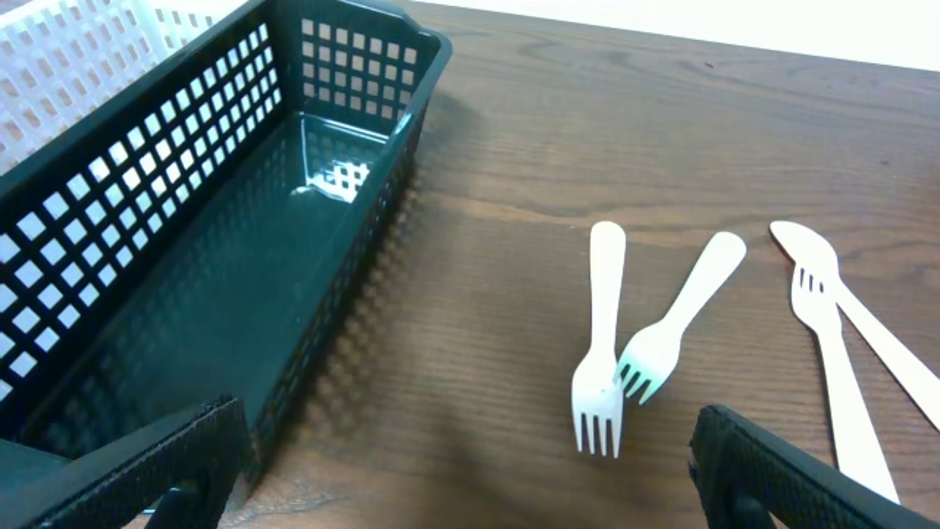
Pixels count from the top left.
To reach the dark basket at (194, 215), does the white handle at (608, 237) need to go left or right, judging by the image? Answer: left
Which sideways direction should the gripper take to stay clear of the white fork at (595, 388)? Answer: left
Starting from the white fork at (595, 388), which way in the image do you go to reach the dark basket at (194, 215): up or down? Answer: up
